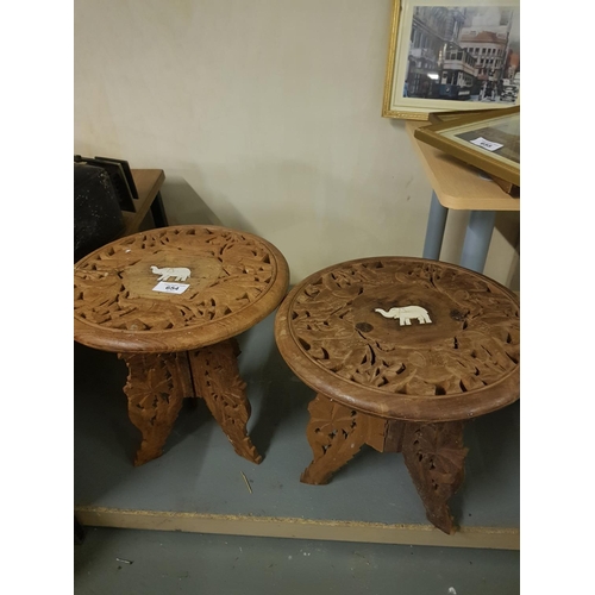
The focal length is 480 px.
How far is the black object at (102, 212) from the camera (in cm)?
113.9
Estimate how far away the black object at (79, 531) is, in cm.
102.8
